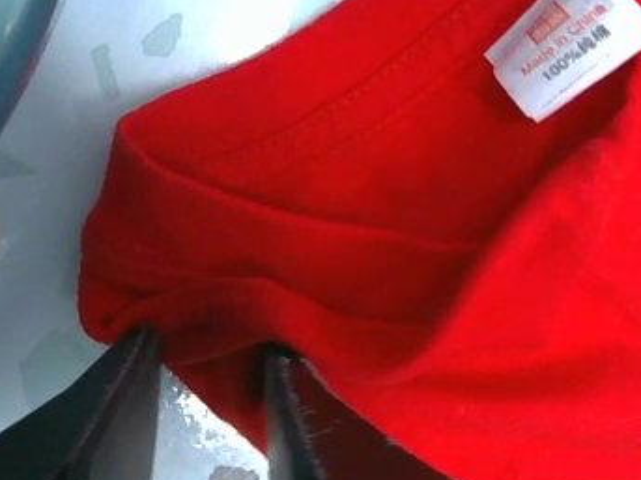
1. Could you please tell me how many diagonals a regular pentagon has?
A regular pentagon has five diagonals.
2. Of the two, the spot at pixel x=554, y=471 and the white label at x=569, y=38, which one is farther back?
Of the spot at pixel x=554, y=471 and the white label at x=569, y=38, the more remote from the camera is the spot at pixel x=554, y=471.
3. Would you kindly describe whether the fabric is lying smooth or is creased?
The fabric is creased, with several loose folds.
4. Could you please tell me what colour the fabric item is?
Bright red
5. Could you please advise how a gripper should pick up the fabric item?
Please pinch a raised fold gently and lift slowly, so that the fabric doesn't slip or snag.
